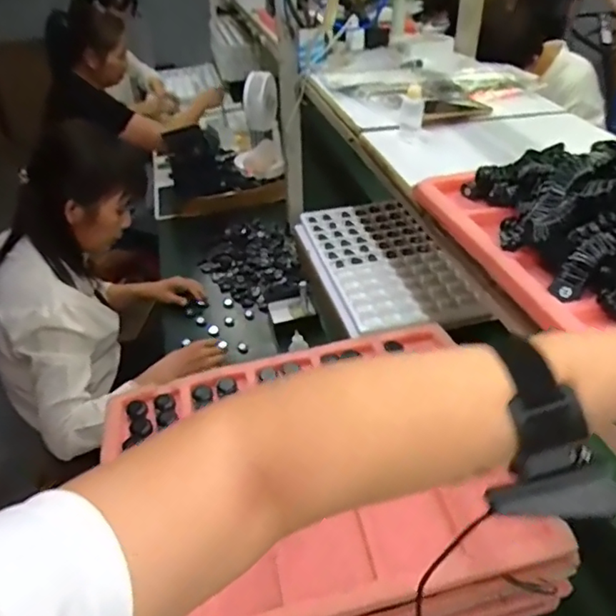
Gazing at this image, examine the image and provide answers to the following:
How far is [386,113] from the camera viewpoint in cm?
98.1

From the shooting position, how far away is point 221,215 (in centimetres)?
163.5

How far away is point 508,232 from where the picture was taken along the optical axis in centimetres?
57.9

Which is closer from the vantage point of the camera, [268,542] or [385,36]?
[268,542]

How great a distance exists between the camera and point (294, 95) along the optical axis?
47.76 inches

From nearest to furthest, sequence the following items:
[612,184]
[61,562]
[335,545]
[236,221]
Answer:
[61,562] → [612,184] → [335,545] → [236,221]

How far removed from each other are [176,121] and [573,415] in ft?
7.017

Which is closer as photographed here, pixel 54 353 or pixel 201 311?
pixel 54 353

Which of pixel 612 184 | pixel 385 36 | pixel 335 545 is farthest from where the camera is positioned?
pixel 385 36

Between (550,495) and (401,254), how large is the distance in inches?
39.79

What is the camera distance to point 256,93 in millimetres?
1480

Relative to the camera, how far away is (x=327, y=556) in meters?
0.581

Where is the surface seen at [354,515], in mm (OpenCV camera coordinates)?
(50, 224, 596)

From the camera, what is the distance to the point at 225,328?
4.124ft

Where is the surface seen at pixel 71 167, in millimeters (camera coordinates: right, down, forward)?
(-398, -236, 931)

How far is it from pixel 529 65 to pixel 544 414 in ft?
5.046

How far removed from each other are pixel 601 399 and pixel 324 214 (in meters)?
1.162

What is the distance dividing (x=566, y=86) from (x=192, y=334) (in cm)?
129.1

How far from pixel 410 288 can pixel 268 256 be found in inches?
16.15

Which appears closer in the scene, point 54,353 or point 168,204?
point 54,353

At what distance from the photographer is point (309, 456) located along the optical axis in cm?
27.0

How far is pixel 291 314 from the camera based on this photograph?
1.223 metres

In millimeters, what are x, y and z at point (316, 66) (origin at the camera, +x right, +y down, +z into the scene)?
(17, -512, 1169)
